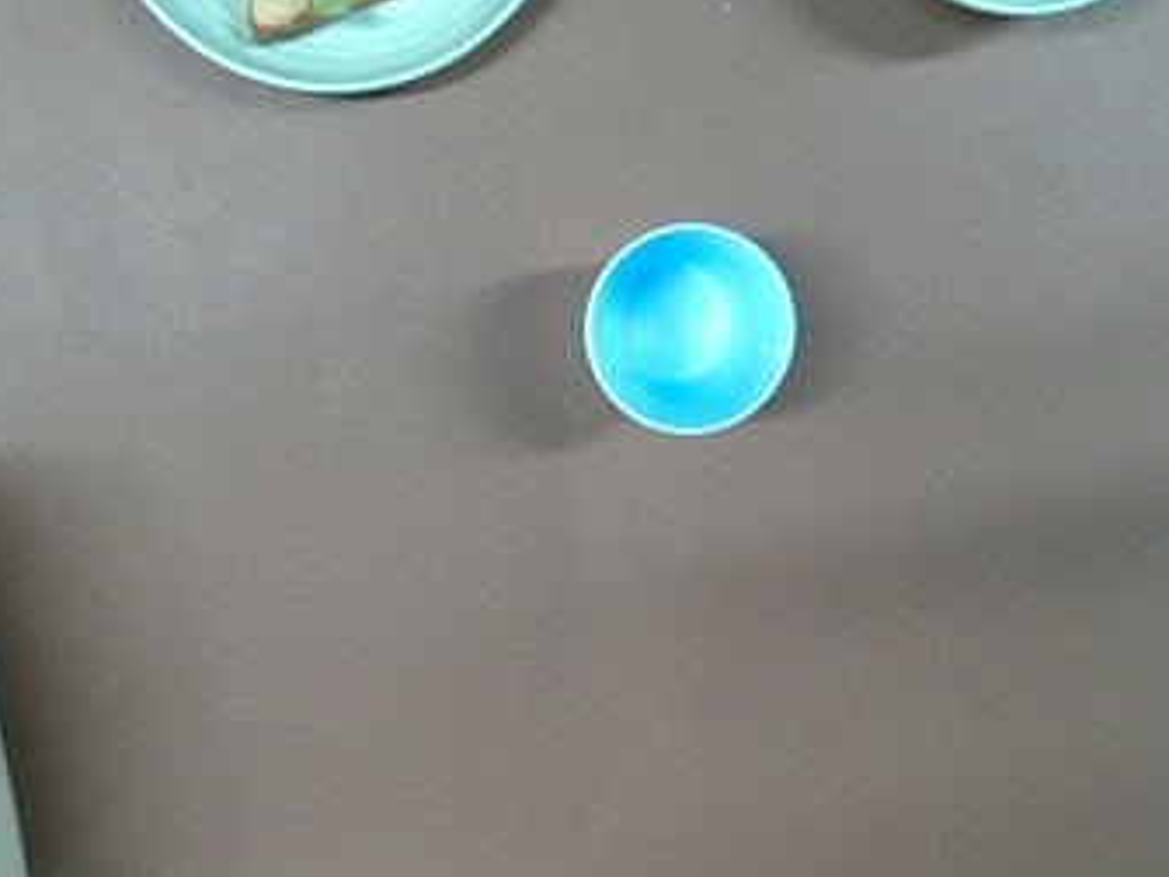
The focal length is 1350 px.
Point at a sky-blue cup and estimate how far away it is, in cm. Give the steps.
Location: (694, 314)
Edges: (690, 224), (690, 433)
Span in the image = 433 - 224 = 209 px
Real span ≈ 8.2 cm
Depth = focal length × real span / span in the image = 1350 × 8.2 / 209 = 53.0 cm
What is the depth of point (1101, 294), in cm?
57.1
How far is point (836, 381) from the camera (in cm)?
58.2
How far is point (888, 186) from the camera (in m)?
0.567
